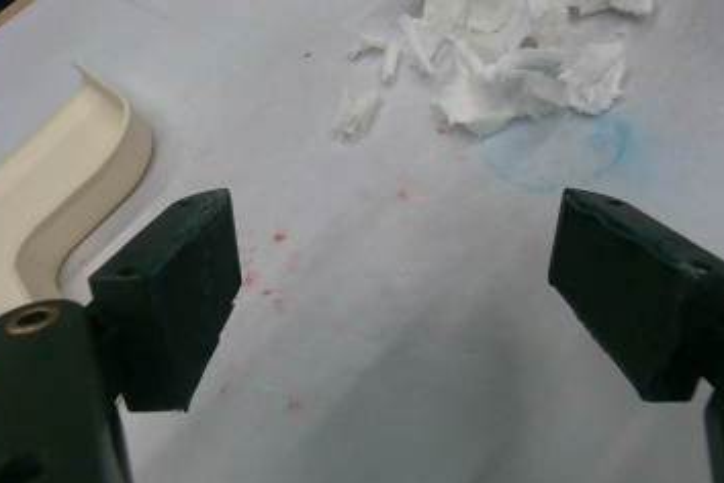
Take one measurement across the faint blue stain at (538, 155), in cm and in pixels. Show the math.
Real size: about 4.5 cm
Edges: (487, 167), (633, 135)
Size in the image = sqrt((633 - 487)^2 + (167 - 135)^2) = 149 px
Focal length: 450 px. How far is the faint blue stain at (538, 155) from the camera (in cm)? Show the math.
Distance from the camera = focal length * real size / size in the image = 450 * 4.5 / 149 = 13.6 cm
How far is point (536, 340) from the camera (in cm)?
11.7
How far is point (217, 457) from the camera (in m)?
0.12
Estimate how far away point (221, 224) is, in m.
0.10
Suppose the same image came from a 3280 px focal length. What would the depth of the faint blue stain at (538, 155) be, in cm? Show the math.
Distance from the camera = focal length * real size / size in the image = 3280 * 4.5 / 149 = 99.1 cm
